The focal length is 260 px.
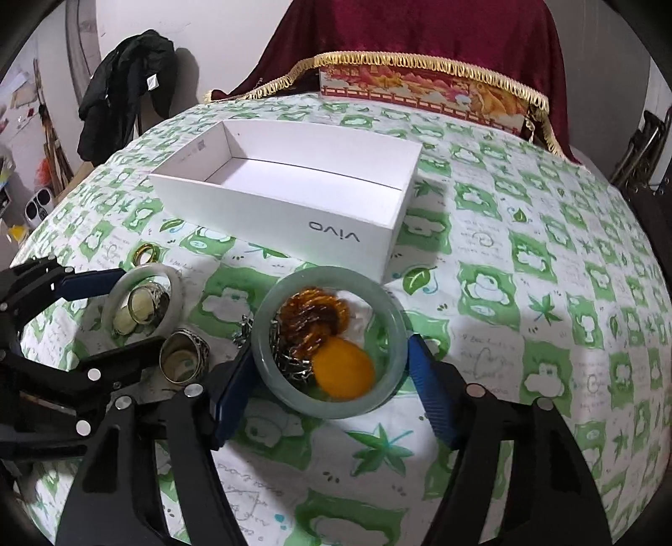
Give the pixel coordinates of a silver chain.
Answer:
[290,366]

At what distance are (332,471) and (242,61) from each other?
99.4 cm

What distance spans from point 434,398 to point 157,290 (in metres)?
0.163

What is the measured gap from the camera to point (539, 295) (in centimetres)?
13.4

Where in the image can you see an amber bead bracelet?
[315,319]

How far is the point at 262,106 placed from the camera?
370mm

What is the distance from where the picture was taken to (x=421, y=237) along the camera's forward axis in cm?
16.6

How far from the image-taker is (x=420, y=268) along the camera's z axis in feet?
0.493

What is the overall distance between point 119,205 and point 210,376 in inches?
10.02

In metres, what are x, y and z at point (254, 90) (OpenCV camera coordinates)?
(-0.172, -0.403, 0.438)

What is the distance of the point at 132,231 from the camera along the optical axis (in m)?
0.175

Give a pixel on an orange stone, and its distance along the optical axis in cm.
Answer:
(345, 374), 10.2 cm

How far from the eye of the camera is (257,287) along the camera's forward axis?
5.61 inches

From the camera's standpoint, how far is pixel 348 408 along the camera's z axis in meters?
0.097

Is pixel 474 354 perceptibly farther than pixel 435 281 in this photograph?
No

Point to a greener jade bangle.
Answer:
[387,378]

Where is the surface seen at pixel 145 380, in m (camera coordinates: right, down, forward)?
(-0.104, 0.058, 0.106)

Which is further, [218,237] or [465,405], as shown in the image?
[218,237]

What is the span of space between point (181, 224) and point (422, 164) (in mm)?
220

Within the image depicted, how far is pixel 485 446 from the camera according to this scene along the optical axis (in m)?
0.049

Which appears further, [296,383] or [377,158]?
[377,158]

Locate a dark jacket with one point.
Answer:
[126,84]
